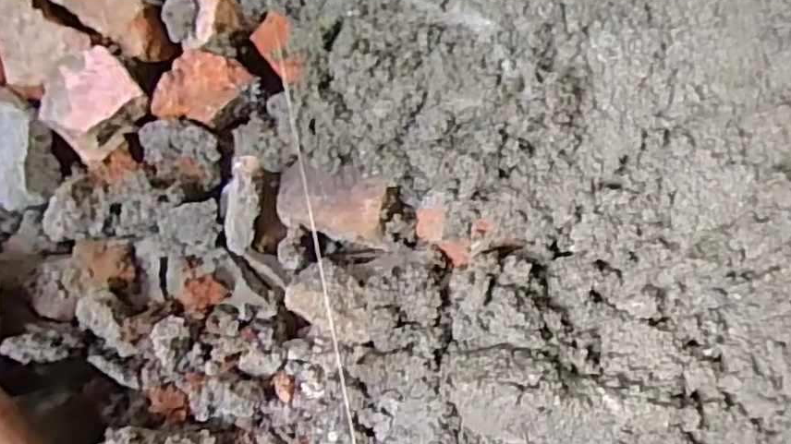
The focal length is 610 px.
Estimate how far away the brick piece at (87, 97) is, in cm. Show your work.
Opposite edges: (59, 62), (128, 133)
Actual span ~ 5.6 cm
Span in the image = sqrt((128 - 59)**2 + (133 - 62)**2) = 99 px
Depth = focal length * actual span / span in the image = 610 * 5.6 / 99 = 34.5 cm
